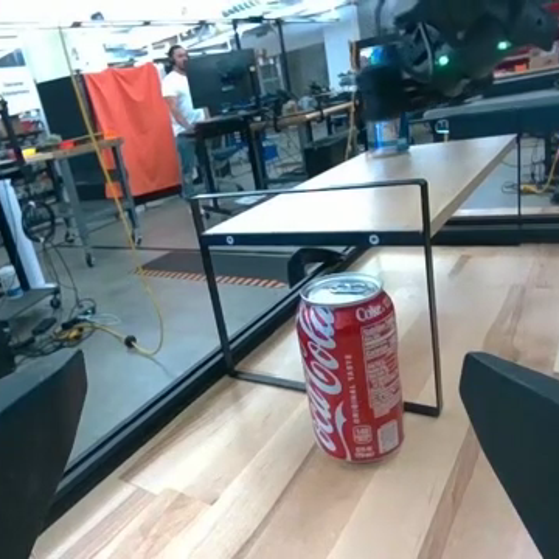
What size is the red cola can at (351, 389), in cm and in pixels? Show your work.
Real span ≈ 12.9 cm
Endpoints: (342, 272), (357, 461)
Apparent span = √((357 - 342)² + (461 - 272)²) = 190 px
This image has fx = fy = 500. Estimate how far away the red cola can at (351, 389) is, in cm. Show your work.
Depth = focal length × real span / apparent span = 500 × 12.9 / 190 = 33.9 cm
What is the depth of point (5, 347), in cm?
264.9
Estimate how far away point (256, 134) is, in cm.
470.2
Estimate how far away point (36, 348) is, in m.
2.986
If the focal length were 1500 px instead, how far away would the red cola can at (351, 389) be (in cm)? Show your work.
Depth = focal length × real span / apparent span = 1500 × 12.9 / 190 = 101.8 cm
